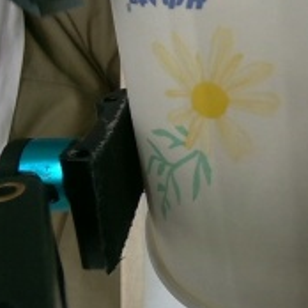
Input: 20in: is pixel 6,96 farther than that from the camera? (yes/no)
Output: no
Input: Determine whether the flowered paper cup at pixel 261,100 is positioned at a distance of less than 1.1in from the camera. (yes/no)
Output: no
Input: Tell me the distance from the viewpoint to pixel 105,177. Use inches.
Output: 3.3in
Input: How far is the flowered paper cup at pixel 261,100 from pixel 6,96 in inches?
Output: 10.6in
